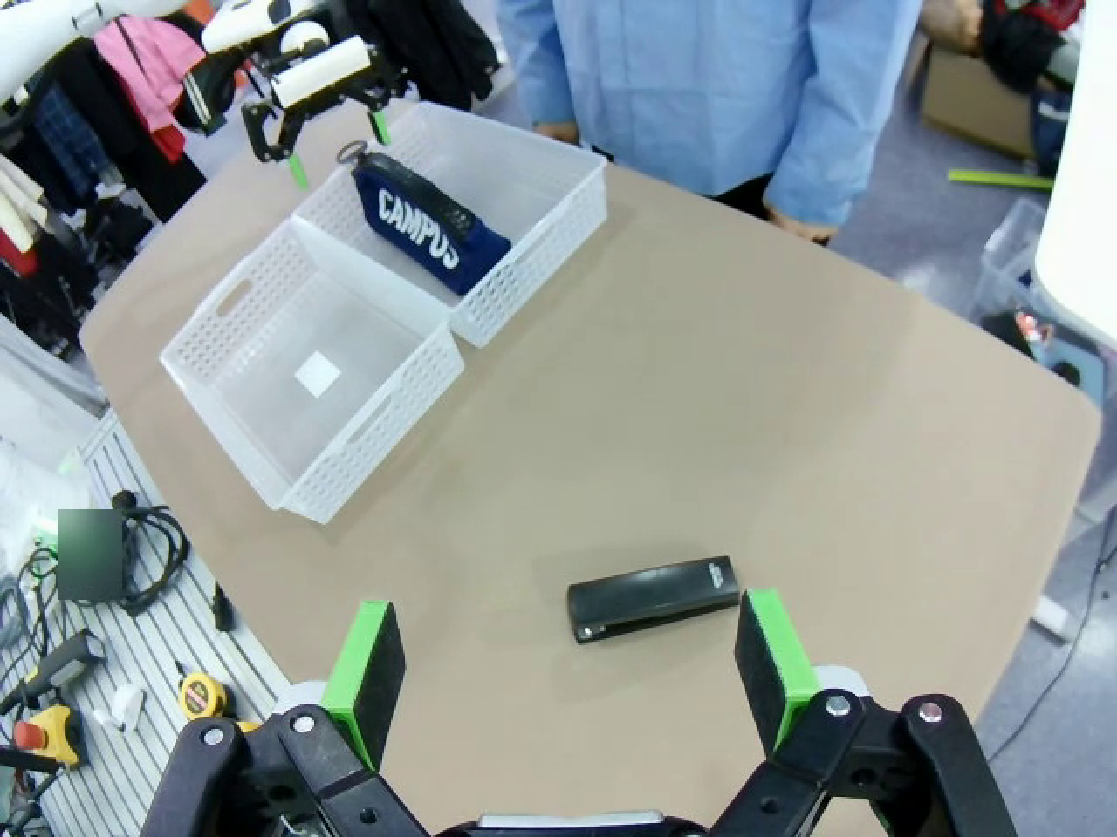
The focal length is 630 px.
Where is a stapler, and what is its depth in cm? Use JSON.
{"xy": [657, 598], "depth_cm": 40.1}
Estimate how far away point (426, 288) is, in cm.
63.1
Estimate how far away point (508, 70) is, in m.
2.449
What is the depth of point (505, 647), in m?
0.450
